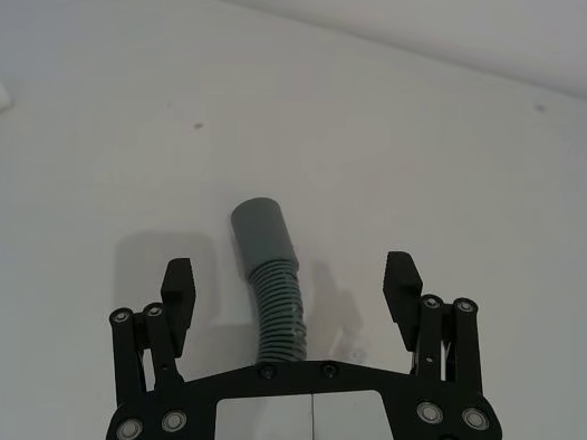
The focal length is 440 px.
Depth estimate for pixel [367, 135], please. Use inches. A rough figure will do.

12 in

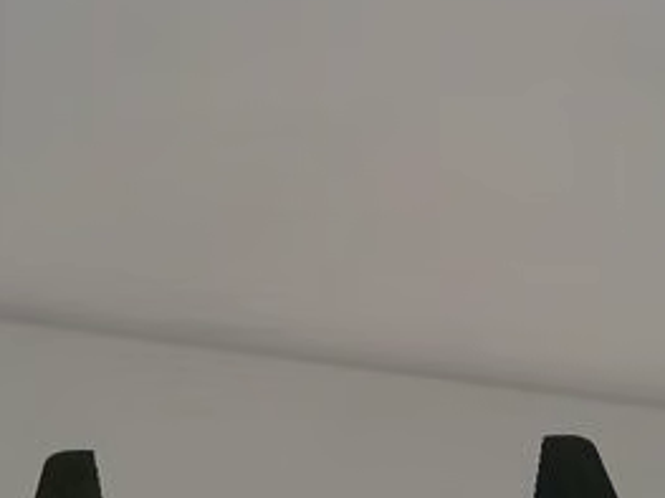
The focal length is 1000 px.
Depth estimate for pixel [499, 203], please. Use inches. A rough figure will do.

19 in

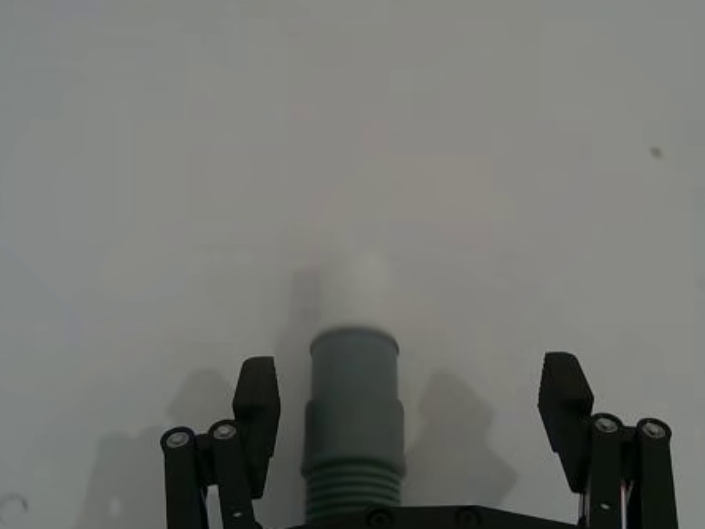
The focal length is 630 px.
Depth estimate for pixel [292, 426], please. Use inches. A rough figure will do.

8 in

